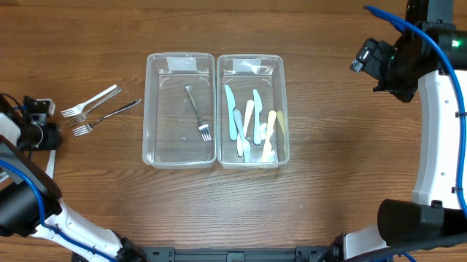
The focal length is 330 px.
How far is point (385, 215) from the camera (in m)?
0.502
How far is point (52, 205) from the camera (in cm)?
50.6
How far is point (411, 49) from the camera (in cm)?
47.4
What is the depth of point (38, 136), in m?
0.777
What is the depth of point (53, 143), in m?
0.818
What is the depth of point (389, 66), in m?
0.579
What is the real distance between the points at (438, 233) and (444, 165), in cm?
11.3
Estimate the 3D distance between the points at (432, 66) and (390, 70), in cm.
14.1
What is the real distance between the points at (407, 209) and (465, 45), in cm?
22.9
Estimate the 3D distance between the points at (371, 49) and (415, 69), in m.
0.167
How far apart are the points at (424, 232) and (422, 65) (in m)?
0.227
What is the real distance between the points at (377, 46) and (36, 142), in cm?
76.7
